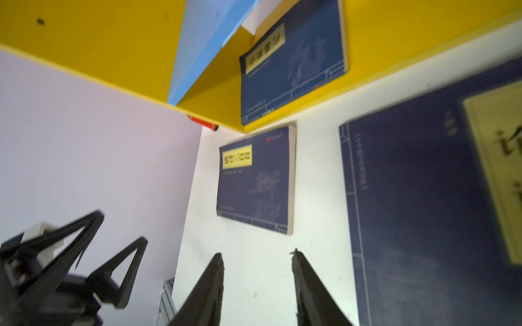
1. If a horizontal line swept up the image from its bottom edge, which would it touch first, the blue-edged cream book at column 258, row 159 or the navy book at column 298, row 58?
The blue-edged cream book.
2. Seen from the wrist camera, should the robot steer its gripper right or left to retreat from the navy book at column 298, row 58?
Left.
